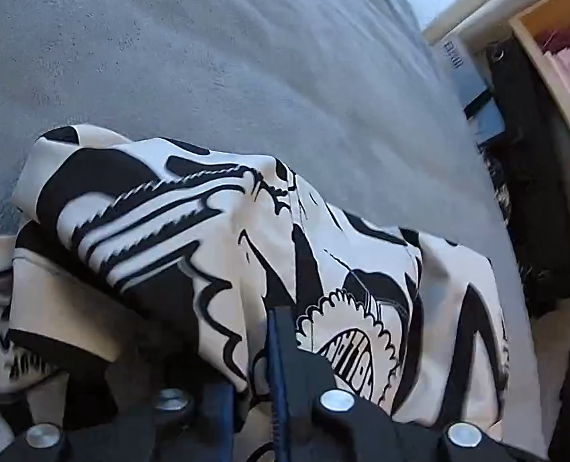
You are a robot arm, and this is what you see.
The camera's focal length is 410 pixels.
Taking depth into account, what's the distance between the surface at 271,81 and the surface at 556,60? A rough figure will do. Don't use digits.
one hundred sixteen centimetres
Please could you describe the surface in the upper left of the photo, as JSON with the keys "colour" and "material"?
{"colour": "grey", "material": "soft fabric"}
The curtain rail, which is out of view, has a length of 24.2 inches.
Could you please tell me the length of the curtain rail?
24.2 inches
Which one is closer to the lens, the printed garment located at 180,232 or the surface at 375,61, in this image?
the printed garment located at 180,232
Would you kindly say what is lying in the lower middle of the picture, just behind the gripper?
A crumpled black-and-white patterned fabric item
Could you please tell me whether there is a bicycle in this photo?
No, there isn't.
